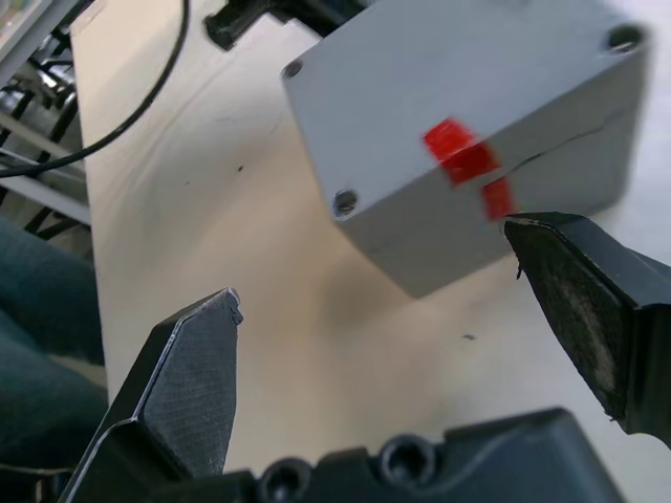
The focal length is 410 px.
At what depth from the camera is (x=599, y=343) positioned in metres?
0.07

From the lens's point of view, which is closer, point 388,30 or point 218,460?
point 218,460

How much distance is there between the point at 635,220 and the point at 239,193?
0.18 m

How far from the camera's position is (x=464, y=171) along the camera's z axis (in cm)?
9.9

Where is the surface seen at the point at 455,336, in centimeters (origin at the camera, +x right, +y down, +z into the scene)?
(3.9, 2.9, 13.2)

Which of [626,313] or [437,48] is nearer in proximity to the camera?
[626,313]

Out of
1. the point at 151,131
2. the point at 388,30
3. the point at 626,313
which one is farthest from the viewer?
the point at 151,131

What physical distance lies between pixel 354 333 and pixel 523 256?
0.07 metres

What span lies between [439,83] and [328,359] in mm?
98

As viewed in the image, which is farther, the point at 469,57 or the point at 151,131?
the point at 151,131

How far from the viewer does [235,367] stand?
9.7 centimetres

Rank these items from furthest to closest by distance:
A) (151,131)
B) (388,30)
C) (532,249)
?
(151,131)
(388,30)
(532,249)

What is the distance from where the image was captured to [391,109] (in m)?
0.11

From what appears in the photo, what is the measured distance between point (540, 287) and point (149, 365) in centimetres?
8.1

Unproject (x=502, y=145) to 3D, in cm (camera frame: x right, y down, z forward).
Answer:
(3.9, -2.4, 9.5)

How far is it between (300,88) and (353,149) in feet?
0.13

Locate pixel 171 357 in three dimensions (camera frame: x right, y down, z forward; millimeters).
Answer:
(-30, 20, 74)

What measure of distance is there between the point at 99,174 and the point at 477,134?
324mm

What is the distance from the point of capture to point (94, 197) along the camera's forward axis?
31.4 cm

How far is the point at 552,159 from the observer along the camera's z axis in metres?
0.10

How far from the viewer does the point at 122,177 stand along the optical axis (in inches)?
11.99

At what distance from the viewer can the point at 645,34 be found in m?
0.08

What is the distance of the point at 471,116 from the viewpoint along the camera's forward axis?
0.311ft
